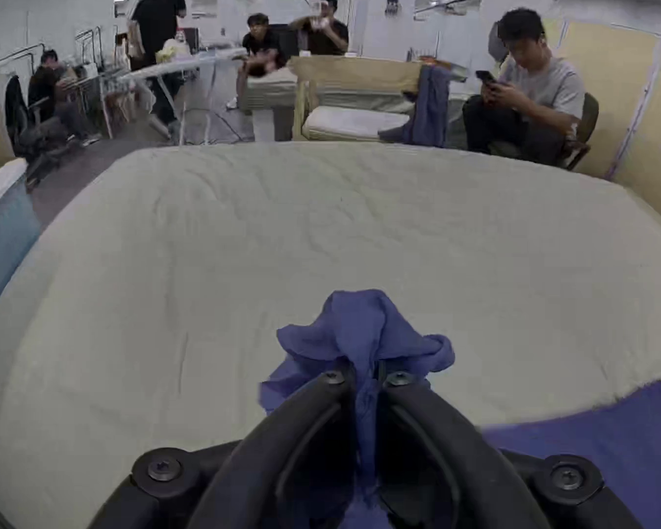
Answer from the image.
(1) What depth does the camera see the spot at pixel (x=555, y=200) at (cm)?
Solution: In this image, the depth of the spot at pixel (x=555, y=200) is roughly 54.9 cm.
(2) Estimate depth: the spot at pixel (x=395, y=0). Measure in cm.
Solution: The distance between the lens and the spot at pixel (x=395, y=0) is 379.4 cm.
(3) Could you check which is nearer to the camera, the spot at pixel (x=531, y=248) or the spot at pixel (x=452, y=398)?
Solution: When the spot at pixel (x=531, y=248) and the spot at pixel (x=452, y=398) are compared by distance to the camera, the closer is the spot at pixel (x=452, y=398).
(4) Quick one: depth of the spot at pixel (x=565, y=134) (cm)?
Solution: The spot at pixel (x=565, y=134) is at a depth of 82.7 cm.
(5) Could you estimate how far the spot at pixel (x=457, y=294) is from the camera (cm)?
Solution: The z-distance from the camera to the spot at pixel (x=457, y=294) is 35.1 cm.
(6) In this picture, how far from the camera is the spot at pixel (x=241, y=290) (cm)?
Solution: In camera coordinates, the spot at pixel (x=241, y=290) has a depth of 35.7 cm.
